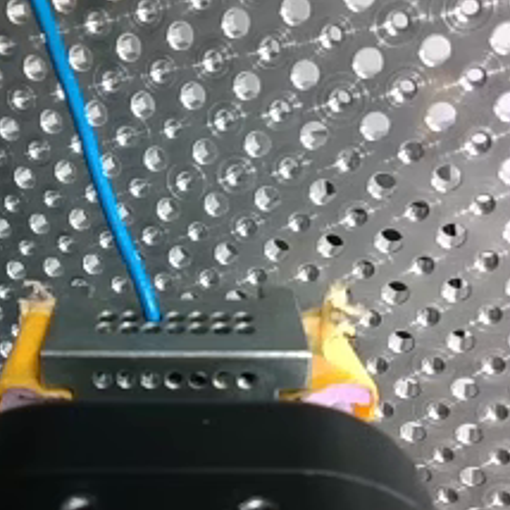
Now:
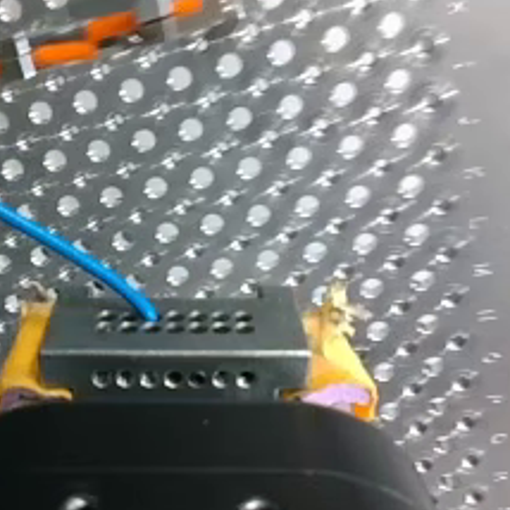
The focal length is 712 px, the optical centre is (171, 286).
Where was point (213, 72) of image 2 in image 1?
out of view
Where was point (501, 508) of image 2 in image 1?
out of view
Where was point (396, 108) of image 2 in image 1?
out of view
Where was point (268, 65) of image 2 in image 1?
out of view
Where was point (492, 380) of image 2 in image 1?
out of view
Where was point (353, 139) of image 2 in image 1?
out of view
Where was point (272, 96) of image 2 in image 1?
out of view
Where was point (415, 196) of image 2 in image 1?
out of view
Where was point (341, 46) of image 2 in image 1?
out of view
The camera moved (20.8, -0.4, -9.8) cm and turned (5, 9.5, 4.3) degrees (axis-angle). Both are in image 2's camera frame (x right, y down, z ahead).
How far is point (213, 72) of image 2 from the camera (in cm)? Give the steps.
Match in image 1: out of view, so can't triangulate
Estimated depth ≈ 28.1 cm
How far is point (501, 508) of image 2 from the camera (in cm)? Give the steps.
Match in image 1: out of view, so can't triangulate
Estimated depth ≈ 33.3 cm
